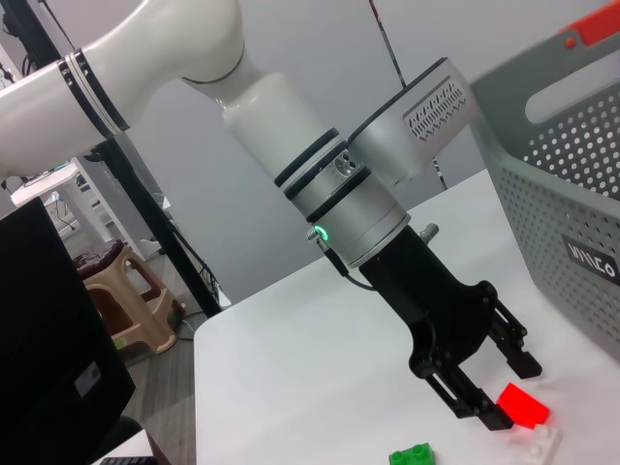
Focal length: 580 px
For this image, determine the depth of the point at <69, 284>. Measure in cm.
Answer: about 88 centimeters
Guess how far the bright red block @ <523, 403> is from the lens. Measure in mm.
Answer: about 416 millimeters
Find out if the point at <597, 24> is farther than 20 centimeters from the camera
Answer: yep
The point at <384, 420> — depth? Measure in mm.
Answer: about 484 millimeters
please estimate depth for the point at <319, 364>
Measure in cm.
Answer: about 59 centimeters
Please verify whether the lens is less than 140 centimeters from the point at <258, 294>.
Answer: yep
